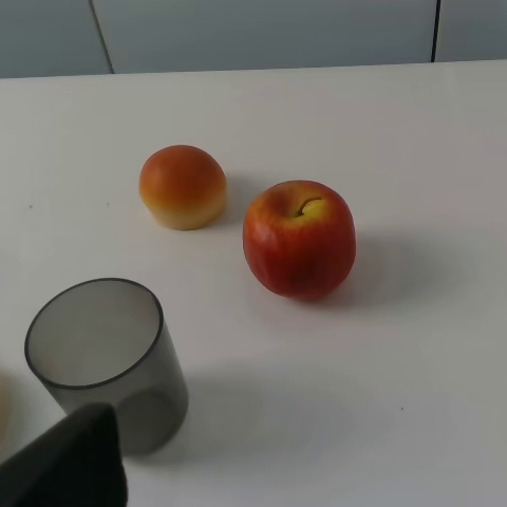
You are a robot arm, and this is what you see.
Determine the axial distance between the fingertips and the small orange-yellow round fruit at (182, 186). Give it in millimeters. About 369mm.
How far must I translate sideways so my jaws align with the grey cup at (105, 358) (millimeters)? 139mm left.
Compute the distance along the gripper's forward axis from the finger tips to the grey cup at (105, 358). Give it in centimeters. About 23.5cm.
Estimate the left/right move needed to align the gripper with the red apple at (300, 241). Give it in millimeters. 22mm left.
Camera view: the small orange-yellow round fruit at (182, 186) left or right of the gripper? Left.
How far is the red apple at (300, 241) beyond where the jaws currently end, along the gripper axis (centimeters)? About 28.5cm.
